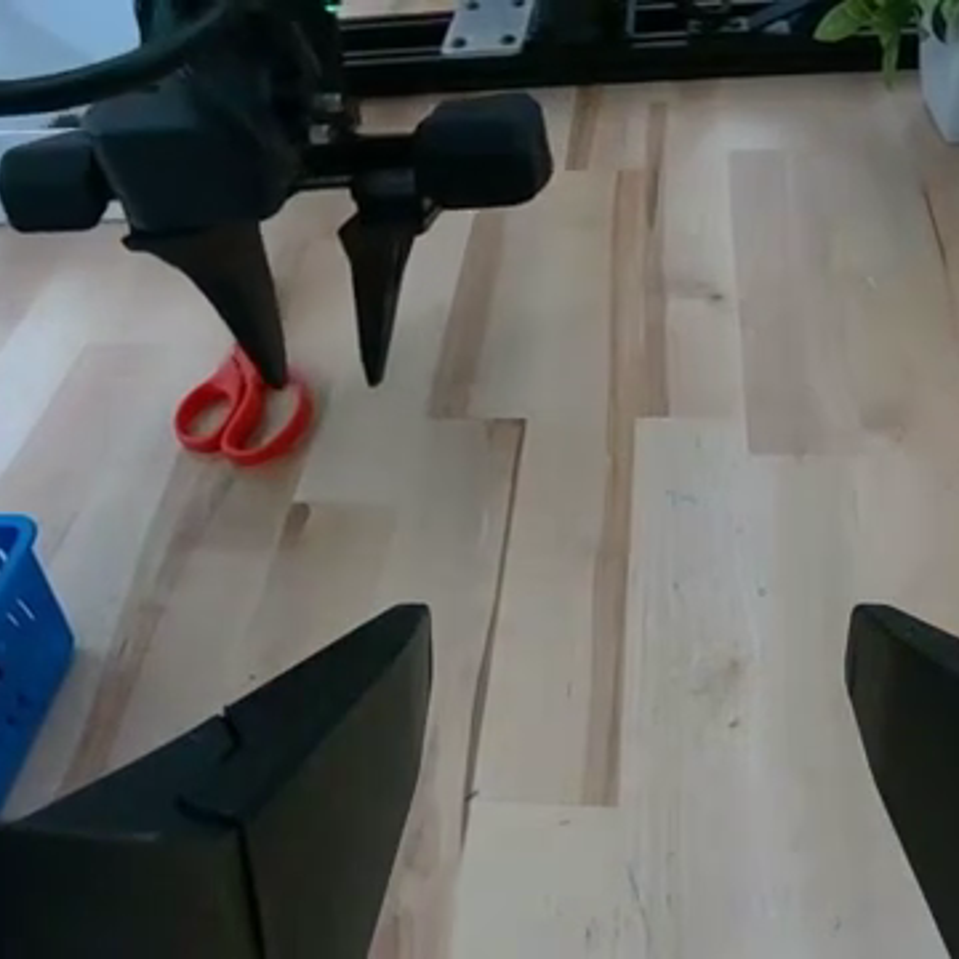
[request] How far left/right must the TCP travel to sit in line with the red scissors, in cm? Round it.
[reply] 15cm left
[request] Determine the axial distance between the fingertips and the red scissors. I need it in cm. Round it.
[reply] Approximately 27cm
